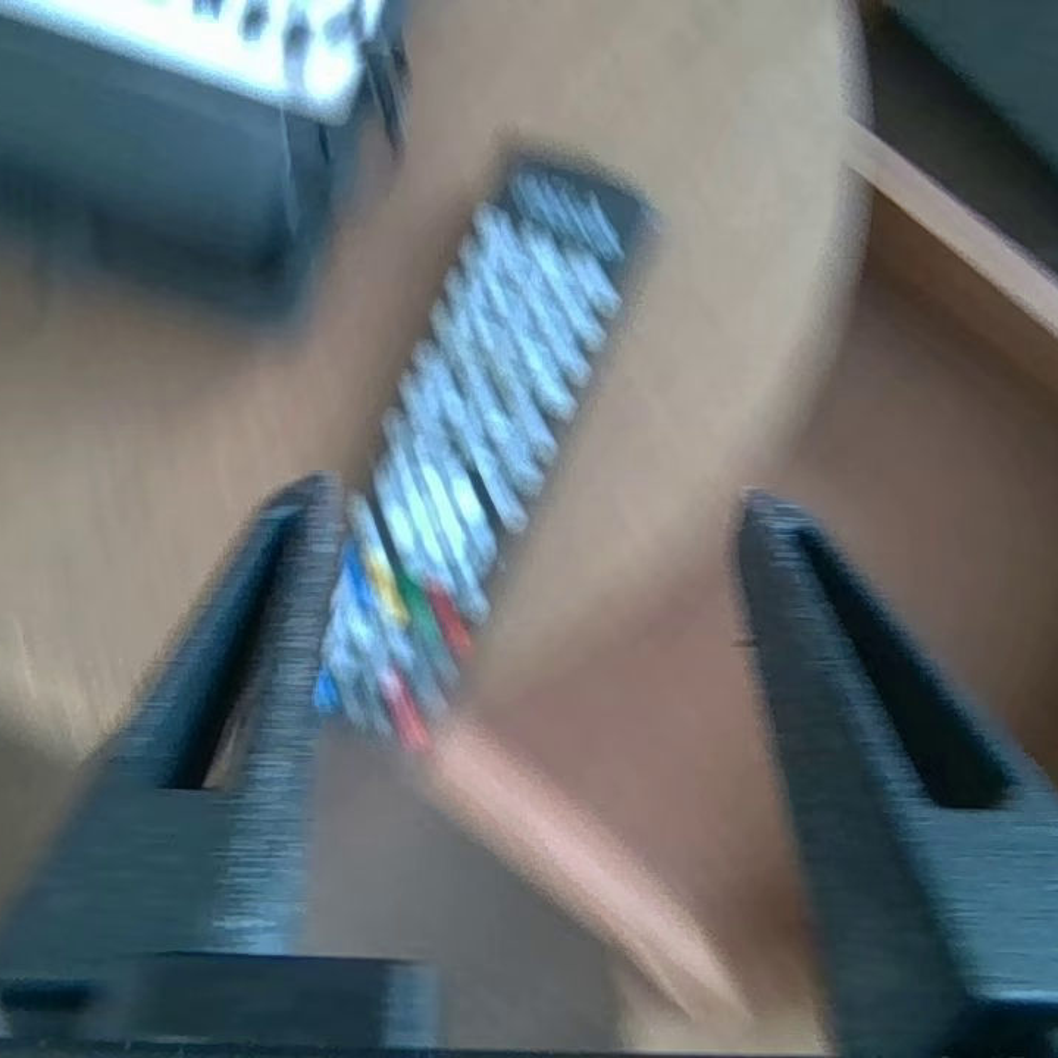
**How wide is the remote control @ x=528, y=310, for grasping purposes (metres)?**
0.055

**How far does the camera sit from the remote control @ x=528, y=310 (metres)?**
0.296

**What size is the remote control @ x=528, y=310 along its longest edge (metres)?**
0.189

